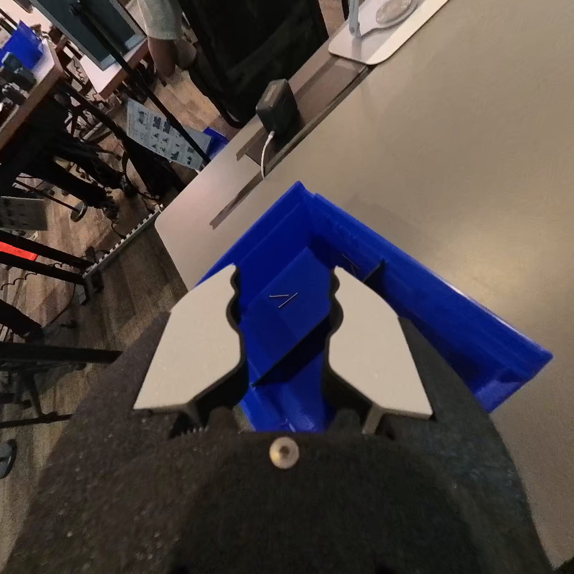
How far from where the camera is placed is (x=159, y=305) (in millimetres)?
1598

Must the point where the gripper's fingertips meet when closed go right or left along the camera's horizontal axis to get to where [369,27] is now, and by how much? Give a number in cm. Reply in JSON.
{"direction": "right", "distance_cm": 16.7}

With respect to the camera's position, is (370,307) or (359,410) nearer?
(359,410)

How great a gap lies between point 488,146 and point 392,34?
0.326 metres

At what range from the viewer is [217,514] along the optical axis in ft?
0.136

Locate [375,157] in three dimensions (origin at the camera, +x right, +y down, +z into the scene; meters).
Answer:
(0.142, -0.208, 0.388)

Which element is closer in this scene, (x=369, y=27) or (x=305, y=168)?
(x=305, y=168)

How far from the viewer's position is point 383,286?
303 mm

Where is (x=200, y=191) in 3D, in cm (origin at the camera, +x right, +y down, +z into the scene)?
(-19.7, -21.8, 55.1)

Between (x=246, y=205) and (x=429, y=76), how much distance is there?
372mm

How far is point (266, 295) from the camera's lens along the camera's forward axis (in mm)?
385

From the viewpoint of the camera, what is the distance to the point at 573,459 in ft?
0.678

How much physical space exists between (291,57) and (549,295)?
1275 millimetres

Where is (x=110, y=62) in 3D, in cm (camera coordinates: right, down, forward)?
(-67.3, -86.0, 92.0)

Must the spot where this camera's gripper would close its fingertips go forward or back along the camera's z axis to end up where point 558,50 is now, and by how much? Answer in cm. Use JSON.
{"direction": "forward", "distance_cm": 17.9}

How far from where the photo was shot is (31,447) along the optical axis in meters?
1.707

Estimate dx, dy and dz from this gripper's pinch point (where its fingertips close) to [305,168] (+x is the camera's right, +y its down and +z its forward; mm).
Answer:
(36, -207, 297)

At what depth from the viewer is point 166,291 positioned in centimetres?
161.4

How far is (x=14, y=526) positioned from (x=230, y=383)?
2697mm

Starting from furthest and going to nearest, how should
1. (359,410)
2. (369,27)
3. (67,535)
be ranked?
(369,27), (359,410), (67,535)

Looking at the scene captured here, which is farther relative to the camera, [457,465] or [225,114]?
[225,114]

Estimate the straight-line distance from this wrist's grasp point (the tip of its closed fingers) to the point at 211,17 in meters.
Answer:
1.131

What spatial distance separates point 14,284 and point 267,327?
383.9cm

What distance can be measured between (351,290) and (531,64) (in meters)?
0.491

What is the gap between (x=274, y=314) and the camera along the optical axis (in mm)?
369

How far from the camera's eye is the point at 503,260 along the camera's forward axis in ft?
0.896

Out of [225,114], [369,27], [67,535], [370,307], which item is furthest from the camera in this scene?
[225,114]
